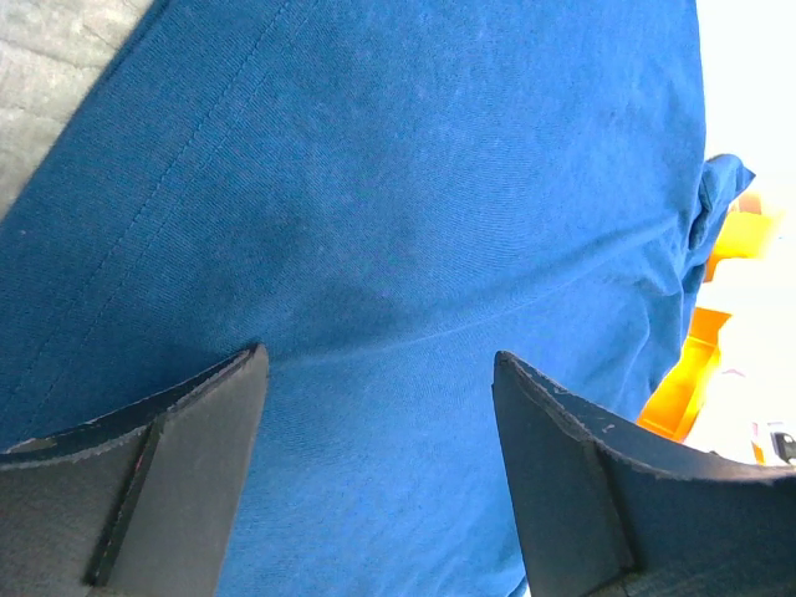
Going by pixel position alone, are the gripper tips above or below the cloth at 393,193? below
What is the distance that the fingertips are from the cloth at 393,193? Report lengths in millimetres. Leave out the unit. 60
